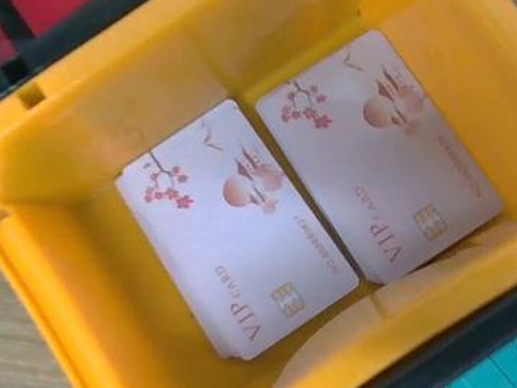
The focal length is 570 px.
**Question:** Actual length of the white credit card seen at column 248, row 255, please. A rough figure will do.
**Answer:** 9 cm

**Question:** Does the white credit card seen at column 248, row 255 measure less than 3 cm from side to side? Return a boolean.
**Answer:** false

**Question:** please estimate depth for the white credit card seen at column 248, row 255
A rough figure will do.
**Answer:** 22 cm

